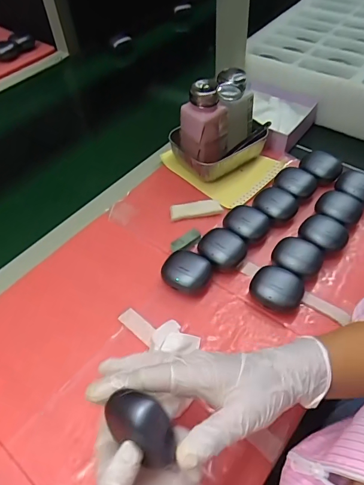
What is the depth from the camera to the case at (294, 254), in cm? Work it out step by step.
Edges: (276, 245), (320, 267)
Physical size parallel to the image plane ≈ 6.0 cm
Size in pixels = sqrt((320 - 276)^2 + (267 - 245)^2) = 49 px
Focal length ≈ 380 px
Distance = focal length * physical size / size in pixels = 380 * 6.0 / 49 = 46.5 cm
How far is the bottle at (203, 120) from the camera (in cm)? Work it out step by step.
Edges: (203, 79), (203, 163)
Physical size parallel to the image plane ≈ 11.6 cm
Size in pixels = 163 - 79 = 84 px
Distance = focal length * physical size / size in pixels = 380 * 11.6 / 84 = 52.5 cm
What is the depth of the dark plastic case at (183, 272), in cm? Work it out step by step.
Edges: (165, 261), (208, 282)
Physical size parallel to the image plane ≈ 5.7 cm
Size in pixels = sqrt((208 - 165)^2 + (282 - 261)^2) = 48 px
Distance = focal length * physical size / size in pixels = 380 * 5.7 / 48 = 45.1 cm
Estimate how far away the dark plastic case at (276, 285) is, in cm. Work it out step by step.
Edges: (253, 277), (301, 301)
Physical size parallel to the image plane ≈ 6.1 cm
Size in pixels = sqrt((301 - 253)^2 + (301 - 277)^2) = 54 px
Distance = focal length * physical size / size in pixels = 380 * 6.1 / 54 = 42.9 cm
